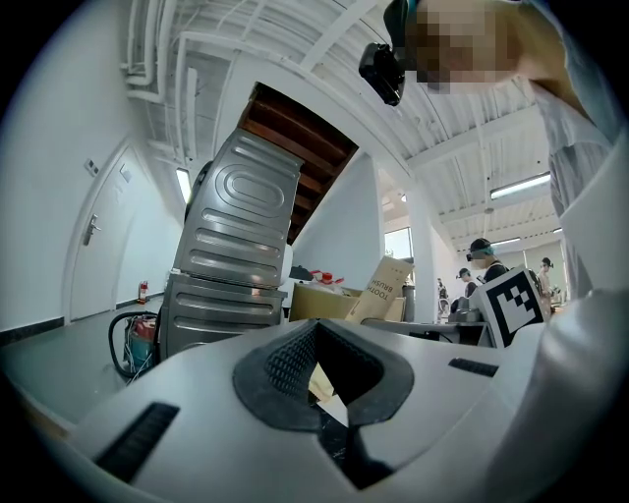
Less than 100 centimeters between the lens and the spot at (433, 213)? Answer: No.
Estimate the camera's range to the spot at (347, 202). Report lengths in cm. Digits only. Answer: 168.9
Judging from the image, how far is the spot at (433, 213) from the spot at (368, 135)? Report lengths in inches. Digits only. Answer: 96.1
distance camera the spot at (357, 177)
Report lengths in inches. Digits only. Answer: 65.0
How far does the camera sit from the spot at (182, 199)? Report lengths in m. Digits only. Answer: 2.504
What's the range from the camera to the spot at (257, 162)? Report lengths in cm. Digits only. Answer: 71.7
